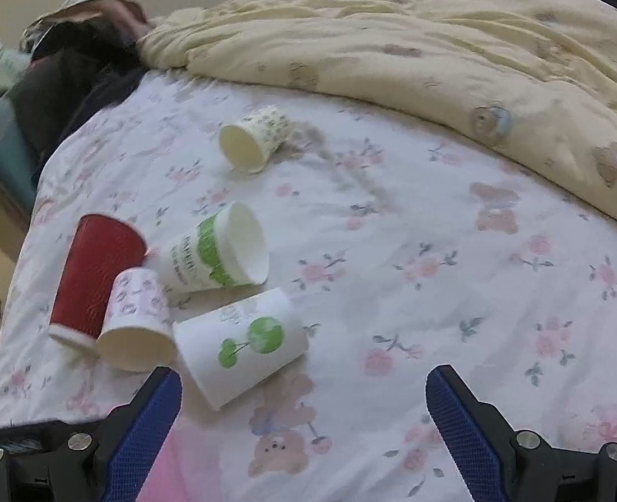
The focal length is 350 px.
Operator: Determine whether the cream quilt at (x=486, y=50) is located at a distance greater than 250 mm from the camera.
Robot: yep
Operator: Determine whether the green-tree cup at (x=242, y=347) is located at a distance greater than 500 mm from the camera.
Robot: nope
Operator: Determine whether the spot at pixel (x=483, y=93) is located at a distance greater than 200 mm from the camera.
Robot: yep
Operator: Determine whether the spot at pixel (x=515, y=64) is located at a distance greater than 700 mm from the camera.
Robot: nope
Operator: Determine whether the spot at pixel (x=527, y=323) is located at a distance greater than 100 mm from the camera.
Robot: yep
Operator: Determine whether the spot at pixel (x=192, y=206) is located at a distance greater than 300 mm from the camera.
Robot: yep
